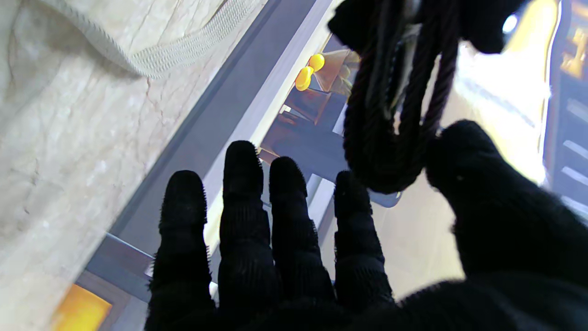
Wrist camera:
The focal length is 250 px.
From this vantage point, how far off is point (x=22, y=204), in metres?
0.206 m.
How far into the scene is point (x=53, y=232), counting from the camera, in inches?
10.2 in.
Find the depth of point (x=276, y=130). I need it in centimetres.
44.4 cm.
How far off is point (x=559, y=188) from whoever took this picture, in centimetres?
47.8 cm.
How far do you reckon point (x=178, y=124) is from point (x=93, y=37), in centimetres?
25.9 cm.
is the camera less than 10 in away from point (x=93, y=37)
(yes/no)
Yes.
